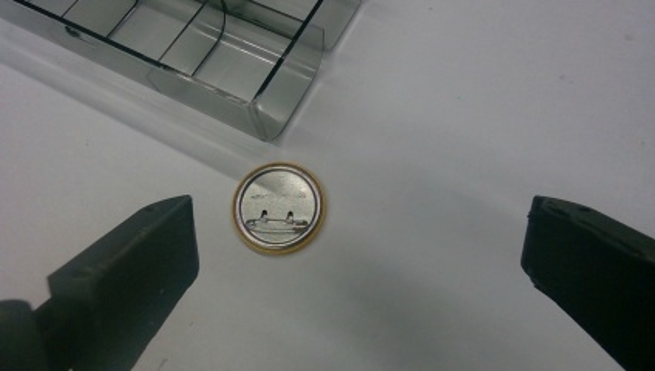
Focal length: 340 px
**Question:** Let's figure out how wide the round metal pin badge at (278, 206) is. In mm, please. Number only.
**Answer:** 42

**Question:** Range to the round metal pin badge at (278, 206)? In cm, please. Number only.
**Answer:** 16.0

